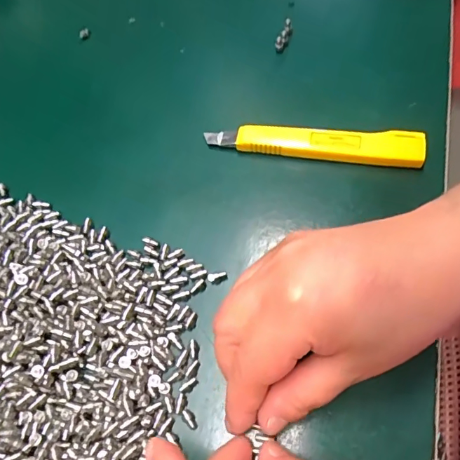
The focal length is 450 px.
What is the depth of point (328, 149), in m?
0.269
